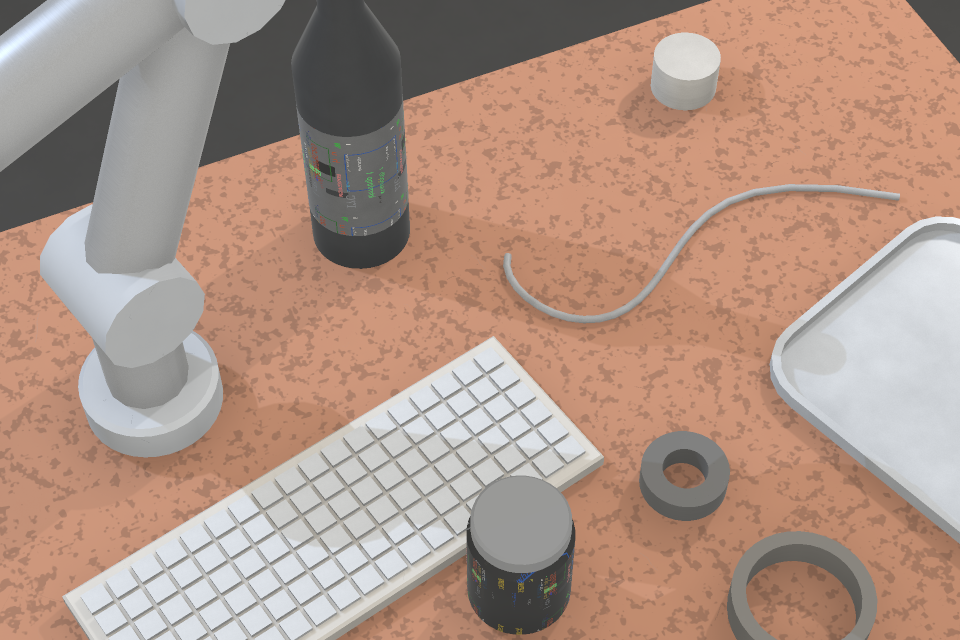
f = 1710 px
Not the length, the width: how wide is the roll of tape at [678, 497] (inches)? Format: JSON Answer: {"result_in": 2.3}
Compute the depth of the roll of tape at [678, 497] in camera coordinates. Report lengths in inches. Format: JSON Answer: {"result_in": 46.1}
